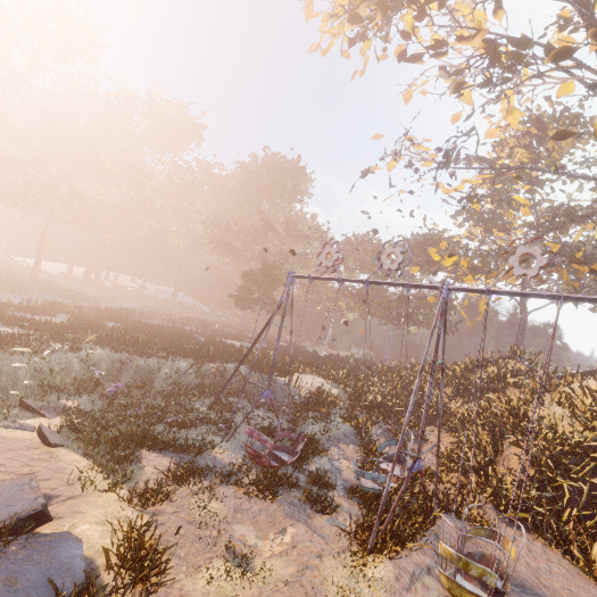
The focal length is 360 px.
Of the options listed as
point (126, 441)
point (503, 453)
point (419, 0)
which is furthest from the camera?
point (419, 0)

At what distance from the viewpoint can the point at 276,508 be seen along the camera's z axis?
9504 mm

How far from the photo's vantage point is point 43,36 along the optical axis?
50234 mm

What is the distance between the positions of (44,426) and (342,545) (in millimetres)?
8474

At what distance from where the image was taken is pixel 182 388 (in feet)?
58.6

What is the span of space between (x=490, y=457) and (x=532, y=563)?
13.3 feet

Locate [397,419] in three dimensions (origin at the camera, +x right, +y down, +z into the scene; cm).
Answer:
(511, 619, 1908)

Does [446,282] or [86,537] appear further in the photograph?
[446,282]

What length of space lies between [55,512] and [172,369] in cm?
1130

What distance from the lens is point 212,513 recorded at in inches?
326

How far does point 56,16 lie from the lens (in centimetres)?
4734

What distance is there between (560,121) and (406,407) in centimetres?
3527

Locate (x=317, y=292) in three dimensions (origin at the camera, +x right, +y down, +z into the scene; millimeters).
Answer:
(3093, -998, 58191)

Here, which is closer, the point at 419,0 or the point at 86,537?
the point at 86,537

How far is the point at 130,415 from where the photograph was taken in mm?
12196

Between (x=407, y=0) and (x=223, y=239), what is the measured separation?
3807 centimetres

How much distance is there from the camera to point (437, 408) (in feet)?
70.1

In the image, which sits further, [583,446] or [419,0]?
[419,0]

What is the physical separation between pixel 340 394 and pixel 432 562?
42.6 ft

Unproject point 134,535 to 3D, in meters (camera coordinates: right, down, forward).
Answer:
(-2.87, 4.13, 6.59)

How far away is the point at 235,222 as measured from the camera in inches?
1914

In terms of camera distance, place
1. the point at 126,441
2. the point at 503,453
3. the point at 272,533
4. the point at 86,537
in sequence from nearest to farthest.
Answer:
1. the point at 86,537
2. the point at 272,533
3. the point at 126,441
4. the point at 503,453

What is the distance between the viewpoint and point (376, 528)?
8.06 metres
